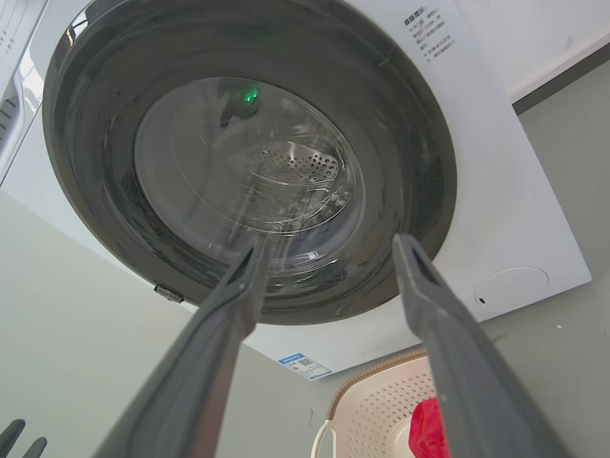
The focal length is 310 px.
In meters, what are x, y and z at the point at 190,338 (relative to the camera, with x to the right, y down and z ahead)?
(-0.028, 0.027, 0.079)

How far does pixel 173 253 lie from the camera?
0.508 meters

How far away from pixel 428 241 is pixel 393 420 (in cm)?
38.2

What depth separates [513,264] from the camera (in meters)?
0.467

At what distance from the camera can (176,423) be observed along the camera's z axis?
63 millimetres

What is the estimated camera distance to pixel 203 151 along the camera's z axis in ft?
1.440

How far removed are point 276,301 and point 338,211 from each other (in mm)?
193

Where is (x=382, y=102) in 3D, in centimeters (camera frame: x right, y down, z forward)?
(7.6, -12.4, 29.9)

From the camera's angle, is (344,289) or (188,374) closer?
(188,374)

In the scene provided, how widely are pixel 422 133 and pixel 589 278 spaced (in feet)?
1.392

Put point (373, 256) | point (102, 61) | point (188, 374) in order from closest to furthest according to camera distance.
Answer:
point (188, 374) < point (102, 61) < point (373, 256)

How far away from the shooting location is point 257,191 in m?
0.485

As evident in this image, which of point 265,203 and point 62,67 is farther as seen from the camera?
point 265,203

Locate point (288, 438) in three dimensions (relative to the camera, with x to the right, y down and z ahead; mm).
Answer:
(-40, 514, 769)

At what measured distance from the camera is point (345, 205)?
1.450 ft

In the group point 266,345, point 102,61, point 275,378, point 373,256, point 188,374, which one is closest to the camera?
point 188,374

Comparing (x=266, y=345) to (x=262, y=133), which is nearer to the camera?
(x=262, y=133)

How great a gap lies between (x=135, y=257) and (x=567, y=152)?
3.001 ft

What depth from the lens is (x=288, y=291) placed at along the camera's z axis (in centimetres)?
52.3

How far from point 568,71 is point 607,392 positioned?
0.841 meters

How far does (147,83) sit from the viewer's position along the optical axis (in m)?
0.337

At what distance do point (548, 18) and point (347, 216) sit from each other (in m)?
0.808

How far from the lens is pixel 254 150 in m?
0.438
